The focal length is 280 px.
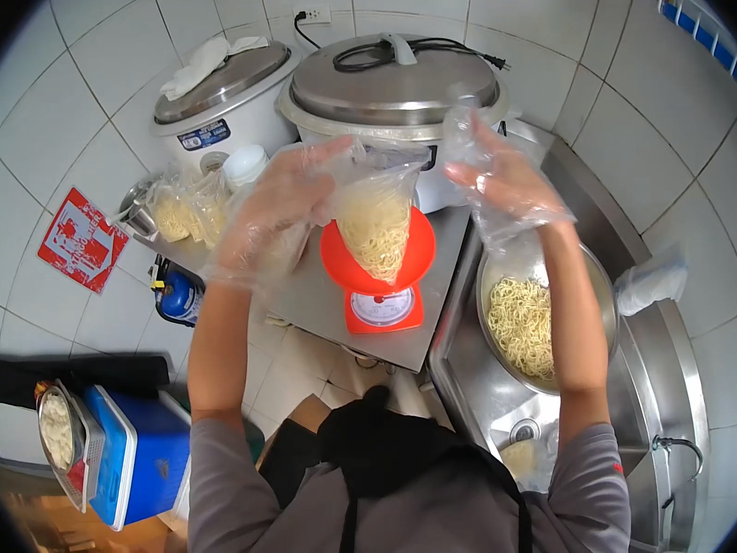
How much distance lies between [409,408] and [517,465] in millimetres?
651

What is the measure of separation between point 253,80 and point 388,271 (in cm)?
53.1

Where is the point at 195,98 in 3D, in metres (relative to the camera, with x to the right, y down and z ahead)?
(-0.414, -0.426, 0.481)

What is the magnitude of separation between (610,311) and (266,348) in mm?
1444

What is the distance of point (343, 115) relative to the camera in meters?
0.421

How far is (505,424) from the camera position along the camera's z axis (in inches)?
29.68

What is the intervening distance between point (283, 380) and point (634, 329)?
4.731ft

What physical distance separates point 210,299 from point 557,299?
331mm

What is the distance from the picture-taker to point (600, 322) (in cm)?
21.9

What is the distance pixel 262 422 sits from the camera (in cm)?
121.4

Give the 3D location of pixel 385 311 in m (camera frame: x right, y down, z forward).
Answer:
(0.029, 0.062, 0.497)

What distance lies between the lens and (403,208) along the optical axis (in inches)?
13.00

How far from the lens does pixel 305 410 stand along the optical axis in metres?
1.236

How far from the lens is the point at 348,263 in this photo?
1.306 ft

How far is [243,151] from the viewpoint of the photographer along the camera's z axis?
1.890 feet

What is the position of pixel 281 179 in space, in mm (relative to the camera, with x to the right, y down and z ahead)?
(-73, -81, 219)

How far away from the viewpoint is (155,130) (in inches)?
19.40

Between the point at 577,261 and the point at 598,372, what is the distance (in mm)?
129
